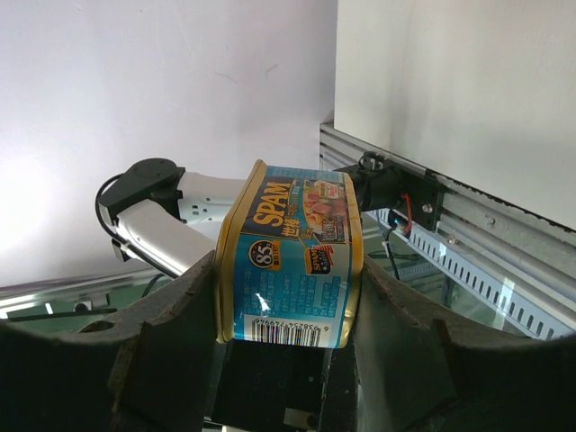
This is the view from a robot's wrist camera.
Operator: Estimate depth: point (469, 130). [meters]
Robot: 0.414 m
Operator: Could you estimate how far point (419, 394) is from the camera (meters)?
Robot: 0.070 m
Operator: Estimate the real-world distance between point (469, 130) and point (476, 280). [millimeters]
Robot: 185 mm
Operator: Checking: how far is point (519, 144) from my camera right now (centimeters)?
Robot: 35.7 cm
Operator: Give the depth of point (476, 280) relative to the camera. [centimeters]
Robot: 43.8 cm
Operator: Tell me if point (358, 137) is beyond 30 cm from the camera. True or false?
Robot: true
